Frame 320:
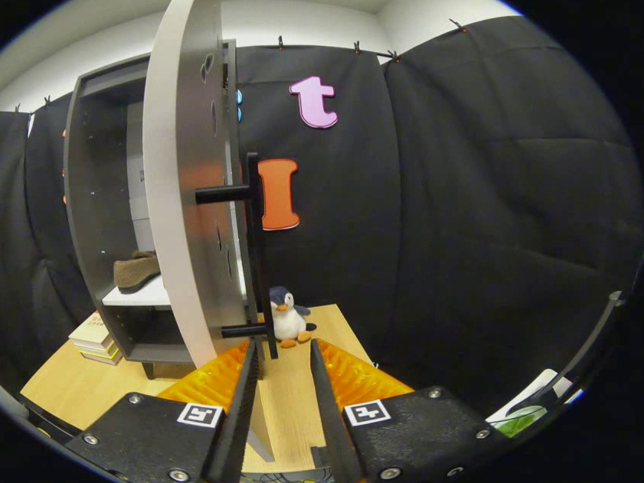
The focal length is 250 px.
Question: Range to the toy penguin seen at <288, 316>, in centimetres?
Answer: 76.3 centimetres

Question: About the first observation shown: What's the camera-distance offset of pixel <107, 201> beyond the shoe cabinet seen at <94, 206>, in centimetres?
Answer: 5.9 centimetres

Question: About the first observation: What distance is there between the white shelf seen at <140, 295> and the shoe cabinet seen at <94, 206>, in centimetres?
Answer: 26.7 centimetres

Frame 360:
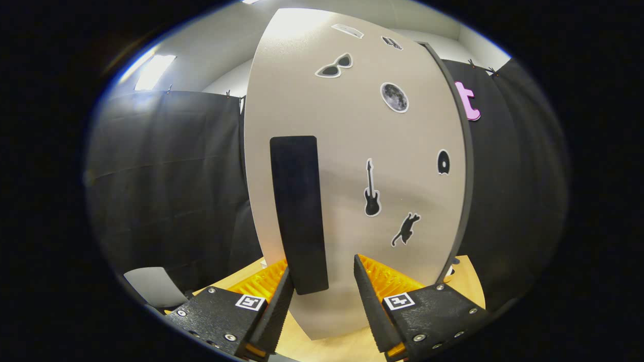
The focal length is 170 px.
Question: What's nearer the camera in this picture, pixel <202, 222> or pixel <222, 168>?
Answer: pixel <202, 222>

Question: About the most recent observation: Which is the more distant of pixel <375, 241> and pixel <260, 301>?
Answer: pixel <375, 241>

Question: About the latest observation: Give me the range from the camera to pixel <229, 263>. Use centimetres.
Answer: 87.9 centimetres

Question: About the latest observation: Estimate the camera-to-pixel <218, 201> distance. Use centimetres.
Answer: 88.6 centimetres

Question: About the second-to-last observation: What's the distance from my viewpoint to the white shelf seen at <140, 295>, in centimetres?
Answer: 42.9 centimetres

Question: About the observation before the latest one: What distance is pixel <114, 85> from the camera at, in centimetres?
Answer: 28.5 centimetres

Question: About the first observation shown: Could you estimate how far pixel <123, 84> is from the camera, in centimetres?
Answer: 30.5 centimetres

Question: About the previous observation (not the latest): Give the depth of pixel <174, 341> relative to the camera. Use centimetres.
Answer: 52.6 centimetres

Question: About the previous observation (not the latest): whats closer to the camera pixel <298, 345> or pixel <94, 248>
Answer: pixel <94, 248>

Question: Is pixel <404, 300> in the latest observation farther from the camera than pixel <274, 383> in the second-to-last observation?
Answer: nope

